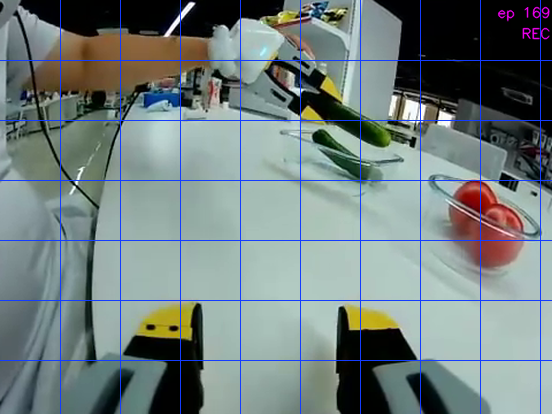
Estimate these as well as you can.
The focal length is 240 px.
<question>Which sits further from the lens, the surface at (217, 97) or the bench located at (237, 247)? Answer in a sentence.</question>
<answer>The more distant is the surface at (217, 97).</answer>
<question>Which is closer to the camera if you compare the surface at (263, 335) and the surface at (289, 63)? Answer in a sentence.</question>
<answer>That would be the surface at (263, 335).</answer>
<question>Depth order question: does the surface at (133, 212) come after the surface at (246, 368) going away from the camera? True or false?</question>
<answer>true</answer>
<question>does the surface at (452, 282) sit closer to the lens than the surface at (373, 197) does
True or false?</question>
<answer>true</answer>
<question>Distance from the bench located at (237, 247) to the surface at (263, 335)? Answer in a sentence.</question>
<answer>It's about 86 mm.</answer>
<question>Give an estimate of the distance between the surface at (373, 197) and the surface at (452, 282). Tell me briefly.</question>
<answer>approx 188 mm</answer>
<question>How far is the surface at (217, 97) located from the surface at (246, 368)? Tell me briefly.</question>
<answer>Estimated: 1428 mm.</answer>
